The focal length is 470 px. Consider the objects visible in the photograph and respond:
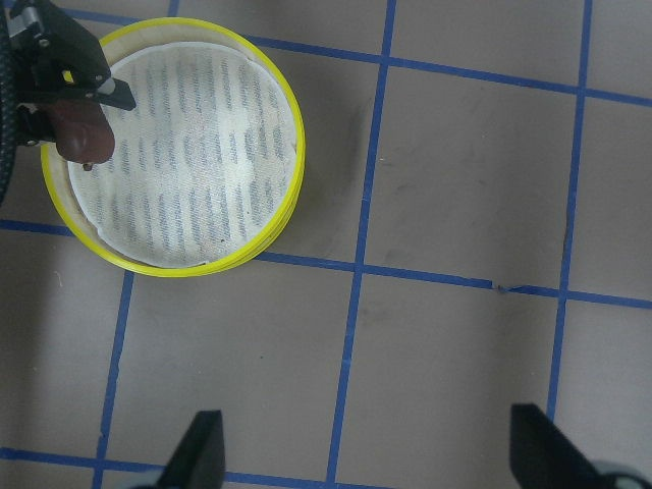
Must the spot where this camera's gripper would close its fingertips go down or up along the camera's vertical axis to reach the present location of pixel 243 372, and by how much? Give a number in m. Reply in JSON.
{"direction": "down", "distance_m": 0.081}

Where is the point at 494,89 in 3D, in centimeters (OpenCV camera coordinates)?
(18.8, -17.6, 54.4)

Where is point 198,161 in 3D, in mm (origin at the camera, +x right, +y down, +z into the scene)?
(-123, -73, 432)

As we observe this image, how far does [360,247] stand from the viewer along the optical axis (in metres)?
0.52

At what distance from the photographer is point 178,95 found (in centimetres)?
43.4

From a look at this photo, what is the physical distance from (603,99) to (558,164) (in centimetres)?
9.8

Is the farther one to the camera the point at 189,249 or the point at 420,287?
the point at 420,287

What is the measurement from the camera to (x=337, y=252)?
1.709 ft

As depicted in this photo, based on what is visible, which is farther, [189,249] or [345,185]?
[345,185]

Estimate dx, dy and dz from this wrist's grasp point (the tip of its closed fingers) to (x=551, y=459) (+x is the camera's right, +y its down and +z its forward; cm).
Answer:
(4.4, -0.5, -4.2)

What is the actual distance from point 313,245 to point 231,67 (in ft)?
0.65

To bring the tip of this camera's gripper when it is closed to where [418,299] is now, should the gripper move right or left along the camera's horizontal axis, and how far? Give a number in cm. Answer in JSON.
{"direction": "right", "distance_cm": 8.5}

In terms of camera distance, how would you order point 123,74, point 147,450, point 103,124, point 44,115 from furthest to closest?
point 147,450 > point 123,74 > point 103,124 > point 44,115

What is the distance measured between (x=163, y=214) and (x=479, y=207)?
0.34 m

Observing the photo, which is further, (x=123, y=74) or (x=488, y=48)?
(x=488, y=48)

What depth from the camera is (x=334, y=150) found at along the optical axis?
20.72 inches

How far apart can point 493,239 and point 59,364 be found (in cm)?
49.0

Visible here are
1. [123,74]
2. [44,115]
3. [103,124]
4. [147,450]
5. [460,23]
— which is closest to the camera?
[44,115]

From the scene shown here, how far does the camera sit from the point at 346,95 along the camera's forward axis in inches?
20.88

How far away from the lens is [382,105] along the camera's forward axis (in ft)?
1.75

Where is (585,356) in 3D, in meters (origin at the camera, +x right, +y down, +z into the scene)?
(0.289, 0.131, 0.536)

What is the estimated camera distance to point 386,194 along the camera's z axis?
1.734 ft

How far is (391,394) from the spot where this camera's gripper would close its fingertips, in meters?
0.38

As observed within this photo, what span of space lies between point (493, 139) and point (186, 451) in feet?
1.66

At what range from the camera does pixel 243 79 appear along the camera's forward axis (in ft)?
1.42

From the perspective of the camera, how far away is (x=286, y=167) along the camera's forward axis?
1.403ft

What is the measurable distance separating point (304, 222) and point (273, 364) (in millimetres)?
157
